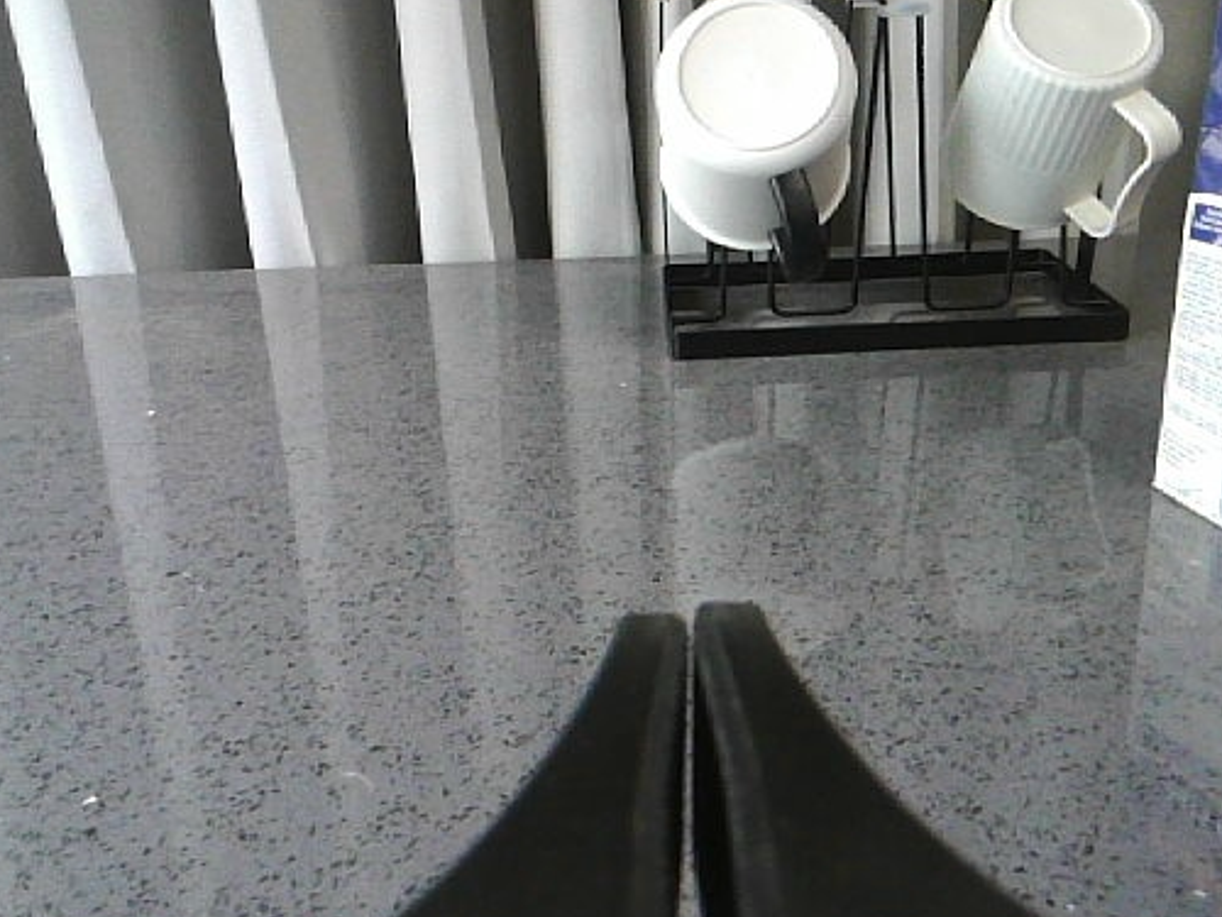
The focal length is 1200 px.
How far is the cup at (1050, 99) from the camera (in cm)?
53.0
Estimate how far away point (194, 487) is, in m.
0.461
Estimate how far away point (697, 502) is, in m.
0.435
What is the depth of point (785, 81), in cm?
50.6
